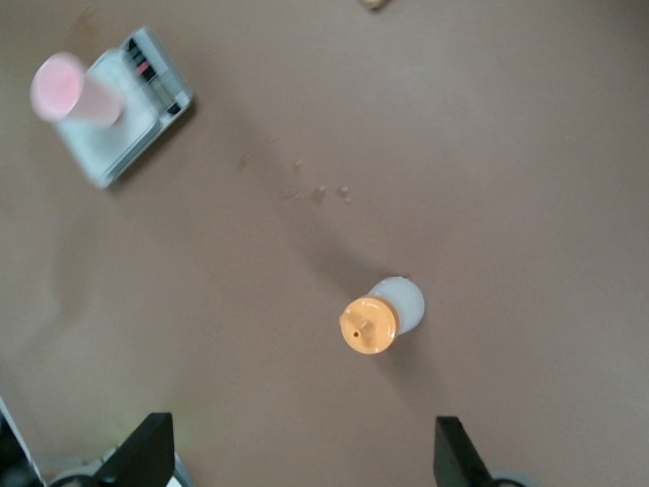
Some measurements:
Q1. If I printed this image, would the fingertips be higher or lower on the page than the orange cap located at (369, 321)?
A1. lower

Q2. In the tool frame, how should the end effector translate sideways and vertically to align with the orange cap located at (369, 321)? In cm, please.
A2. 4.3 centimeters to the right / 2.3 centimeters down

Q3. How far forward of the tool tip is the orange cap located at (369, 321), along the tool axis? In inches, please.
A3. ~9.8 inches

